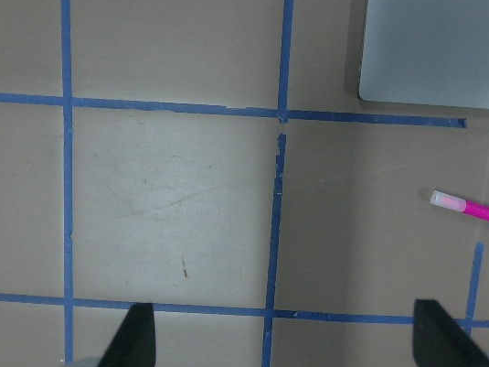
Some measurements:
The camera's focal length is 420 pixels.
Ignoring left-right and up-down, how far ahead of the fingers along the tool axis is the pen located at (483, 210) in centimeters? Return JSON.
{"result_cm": 31.7}
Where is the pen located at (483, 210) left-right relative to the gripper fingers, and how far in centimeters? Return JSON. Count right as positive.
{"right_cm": 25.1}
